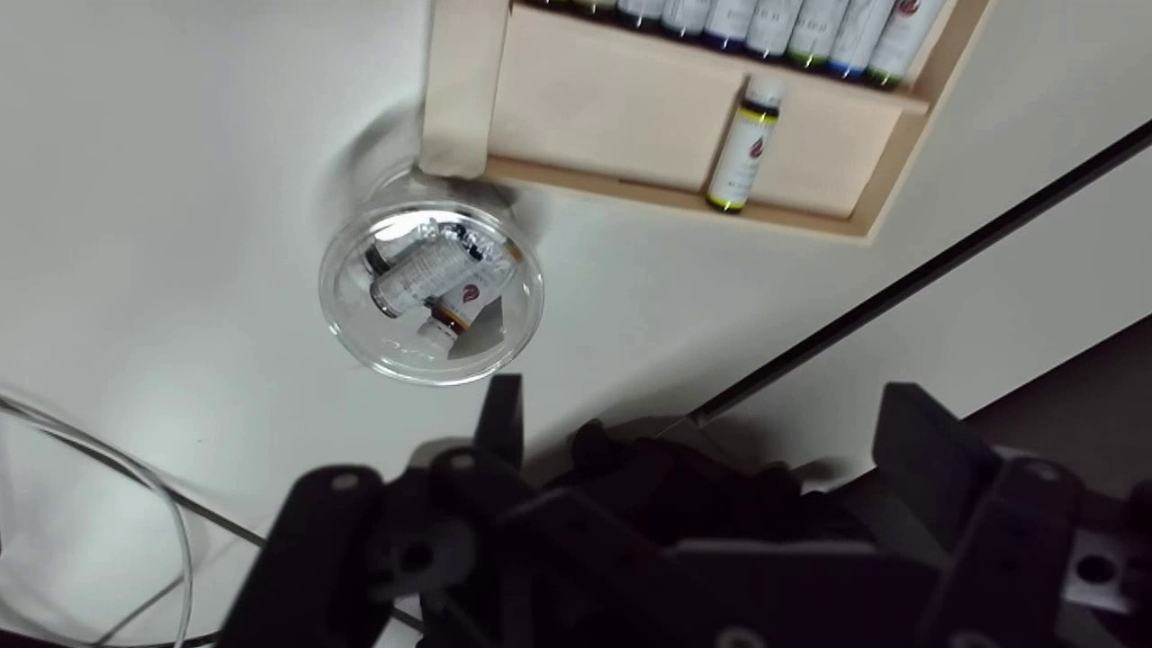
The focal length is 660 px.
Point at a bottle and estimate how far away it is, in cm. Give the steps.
Location: (758, 111)
Opposite edges: (720, 211), (770, 79)
Span in pixels = √((770 - 720)² + (211 - 79)²) = 141 px
Actual span ≈ 7.8 cm
Depth = focal length · actual span / span in pixels = 660 · 7.8 / 141 = 36.5 cm
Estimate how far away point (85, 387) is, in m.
0.445
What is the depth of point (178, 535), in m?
0.519
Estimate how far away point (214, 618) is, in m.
0.596
